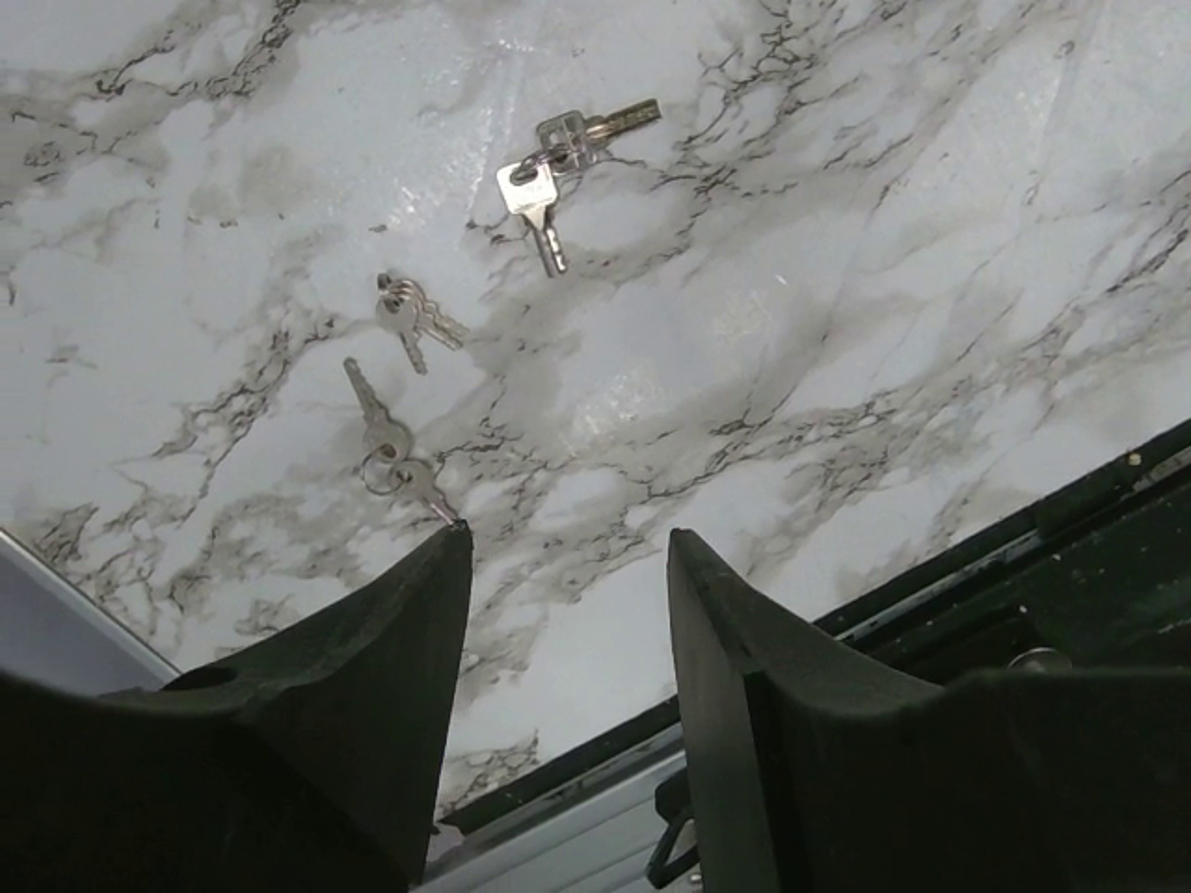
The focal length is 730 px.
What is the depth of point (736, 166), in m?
0.25
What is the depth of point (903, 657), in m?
0.33
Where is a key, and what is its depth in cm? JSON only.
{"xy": [531, 199], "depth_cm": 25.2}
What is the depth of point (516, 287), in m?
0.27
